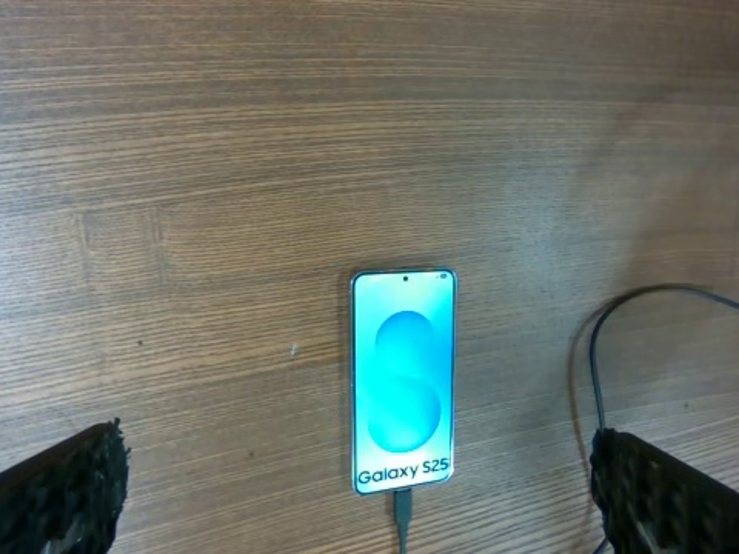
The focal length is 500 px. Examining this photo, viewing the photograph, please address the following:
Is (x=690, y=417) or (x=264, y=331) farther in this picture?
(x=690, y=417)

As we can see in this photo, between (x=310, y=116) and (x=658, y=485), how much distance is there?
0.259 metres

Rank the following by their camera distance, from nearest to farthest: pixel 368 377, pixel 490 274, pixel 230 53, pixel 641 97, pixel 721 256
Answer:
pixel 230 53 < pixel 368 377 < pixel 490 274 < pixel 641 97 < pixel 721 256

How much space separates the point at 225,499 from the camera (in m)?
0.300

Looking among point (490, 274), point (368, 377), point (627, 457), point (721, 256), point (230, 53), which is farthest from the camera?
point (721, 256)

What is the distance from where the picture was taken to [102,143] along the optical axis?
0.846 ft

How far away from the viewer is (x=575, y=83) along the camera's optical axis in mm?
345

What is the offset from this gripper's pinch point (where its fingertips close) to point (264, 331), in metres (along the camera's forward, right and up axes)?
(0.201, -0.061, 0.002)

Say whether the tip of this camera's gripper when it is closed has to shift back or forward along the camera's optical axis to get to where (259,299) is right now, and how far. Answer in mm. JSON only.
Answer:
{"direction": "forward", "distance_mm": 198}

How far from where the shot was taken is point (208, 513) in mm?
298

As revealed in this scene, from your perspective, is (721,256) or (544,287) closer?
(544,287)

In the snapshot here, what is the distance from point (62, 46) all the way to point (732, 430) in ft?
1.882

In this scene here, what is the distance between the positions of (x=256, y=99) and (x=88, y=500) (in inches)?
9.46

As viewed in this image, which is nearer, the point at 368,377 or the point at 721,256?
the point at 368,377

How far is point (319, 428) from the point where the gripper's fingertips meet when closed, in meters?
0.229

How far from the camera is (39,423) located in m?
0.263

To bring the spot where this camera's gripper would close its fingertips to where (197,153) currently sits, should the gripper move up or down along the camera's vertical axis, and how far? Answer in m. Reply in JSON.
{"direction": "up", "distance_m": 0.102}

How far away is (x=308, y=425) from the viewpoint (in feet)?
1.022

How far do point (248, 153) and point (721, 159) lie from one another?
0.370 metres

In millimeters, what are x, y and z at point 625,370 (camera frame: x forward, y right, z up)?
(391, 202, -74)

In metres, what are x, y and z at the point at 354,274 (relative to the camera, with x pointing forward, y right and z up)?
(0.309, -0.009, 0.001)

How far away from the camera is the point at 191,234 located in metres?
0.277

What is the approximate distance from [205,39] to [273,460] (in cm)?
24.7

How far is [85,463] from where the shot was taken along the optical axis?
8.2cm

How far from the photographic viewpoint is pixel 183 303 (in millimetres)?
280

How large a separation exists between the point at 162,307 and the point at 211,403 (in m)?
0.064

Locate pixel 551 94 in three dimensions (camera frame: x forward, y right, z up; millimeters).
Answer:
(340, 124, 124)
